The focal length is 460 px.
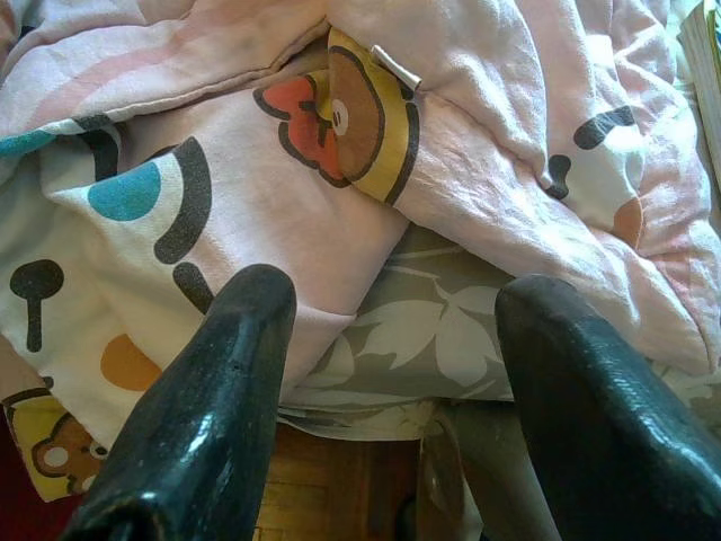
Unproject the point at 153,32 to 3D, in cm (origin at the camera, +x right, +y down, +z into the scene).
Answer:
(-9.0, -10.4, 19.3)

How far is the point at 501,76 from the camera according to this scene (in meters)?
0.179

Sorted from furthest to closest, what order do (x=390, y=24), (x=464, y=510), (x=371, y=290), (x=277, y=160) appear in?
1. (x=464, y=510)
2. (x=371, y=290)
3. (x=277, y=160)
4. (x=390, y=24)

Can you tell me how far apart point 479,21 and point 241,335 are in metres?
0.154

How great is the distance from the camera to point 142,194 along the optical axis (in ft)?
0.542

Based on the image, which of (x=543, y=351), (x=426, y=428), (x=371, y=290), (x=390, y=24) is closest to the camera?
(x=543, y=351)

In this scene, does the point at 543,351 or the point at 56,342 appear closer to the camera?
the point at 543,351

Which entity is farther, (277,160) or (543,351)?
(277,160)

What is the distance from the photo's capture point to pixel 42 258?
18.1 cm

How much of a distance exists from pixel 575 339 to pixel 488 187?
0.384 feet

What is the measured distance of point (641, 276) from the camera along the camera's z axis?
0.200m

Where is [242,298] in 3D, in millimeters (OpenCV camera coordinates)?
(-23, 4, 85)

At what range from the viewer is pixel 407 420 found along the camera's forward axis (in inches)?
13.50

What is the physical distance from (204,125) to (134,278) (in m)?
0.065

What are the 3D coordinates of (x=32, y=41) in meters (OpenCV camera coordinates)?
(-0.135, -0.095, 0.183)

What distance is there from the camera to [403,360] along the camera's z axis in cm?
23.0

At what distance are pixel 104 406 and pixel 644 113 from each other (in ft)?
0.926

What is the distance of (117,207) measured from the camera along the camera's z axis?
0.164m

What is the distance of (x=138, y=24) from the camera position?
19.6 centimetres

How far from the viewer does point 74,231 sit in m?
0.178

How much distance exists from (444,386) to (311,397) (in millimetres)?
81

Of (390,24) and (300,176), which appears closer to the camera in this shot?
(390,24)
